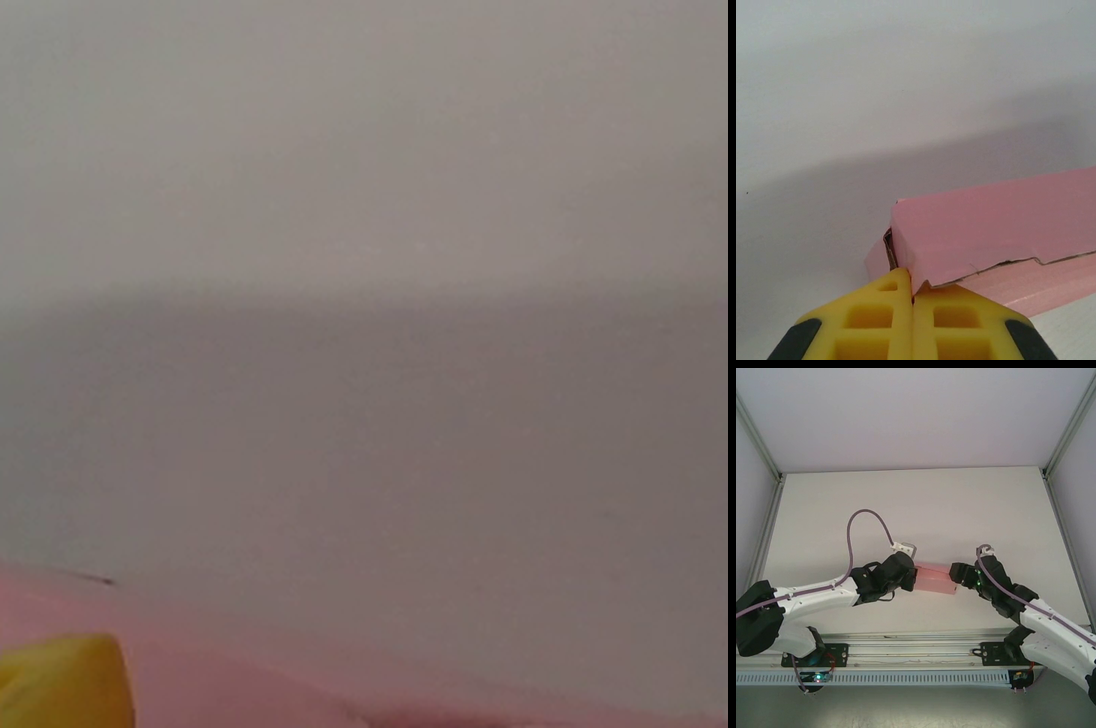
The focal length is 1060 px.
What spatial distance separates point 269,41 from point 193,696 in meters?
0.20

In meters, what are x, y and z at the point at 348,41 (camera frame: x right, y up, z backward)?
(-0.004, 0.079, -0.255)

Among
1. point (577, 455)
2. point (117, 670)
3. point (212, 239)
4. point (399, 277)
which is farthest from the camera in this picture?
point (212, 239)

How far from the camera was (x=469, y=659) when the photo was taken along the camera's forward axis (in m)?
0.20

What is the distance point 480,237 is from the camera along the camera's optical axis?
0.22 meters

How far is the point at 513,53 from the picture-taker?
0.23 m

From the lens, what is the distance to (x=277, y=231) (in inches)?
10.02

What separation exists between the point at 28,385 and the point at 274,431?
0.09 m

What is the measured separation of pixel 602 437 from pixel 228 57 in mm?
148

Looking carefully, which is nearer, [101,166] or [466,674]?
[466,674]

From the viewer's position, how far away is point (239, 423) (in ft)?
0.81

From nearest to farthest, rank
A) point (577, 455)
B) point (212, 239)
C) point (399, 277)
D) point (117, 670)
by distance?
1. point (117, 670)
2. point (577, 455)
3. point (399, 277)
4. point (212, 239)

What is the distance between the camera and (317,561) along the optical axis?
0.746 feet

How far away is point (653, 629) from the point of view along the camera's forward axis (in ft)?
0.60

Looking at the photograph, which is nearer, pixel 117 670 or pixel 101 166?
pixel 117 670

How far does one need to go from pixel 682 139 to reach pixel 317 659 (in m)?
0.12

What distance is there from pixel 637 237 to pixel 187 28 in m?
0.15

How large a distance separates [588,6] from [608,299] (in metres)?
0.07

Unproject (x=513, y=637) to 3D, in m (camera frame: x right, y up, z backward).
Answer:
(0.028, -0.050, -0.198)

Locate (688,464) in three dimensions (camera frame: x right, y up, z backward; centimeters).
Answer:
(5.8, -1.8, -18.5)

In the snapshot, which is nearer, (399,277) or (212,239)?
(399,277)

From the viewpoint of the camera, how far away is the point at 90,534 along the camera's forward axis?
10.56 inches

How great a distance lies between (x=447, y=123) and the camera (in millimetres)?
232
